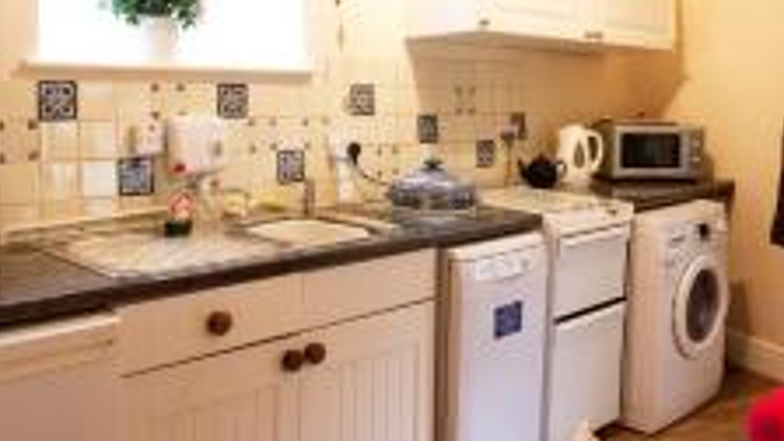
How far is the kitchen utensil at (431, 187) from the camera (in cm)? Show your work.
Edges: (385, 191), (477, 191)
Real size ≈ 31.0 cm
Size in the image = 477 - 385 = 92 px
Focal length ≈ 810 px
Depth = focal length * real size / size in the image = 810 * 31.0 / 92 = 272.9 cm
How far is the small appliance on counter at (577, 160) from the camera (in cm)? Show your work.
Edges: (579, 123), (579, 189)
Real size ≈ 28.8 cm
Size in the image = 189 - 123 = 66 px
Depth = focal length * real size / size in the image = 810 * 28.8 / 66 = 353.5 cm
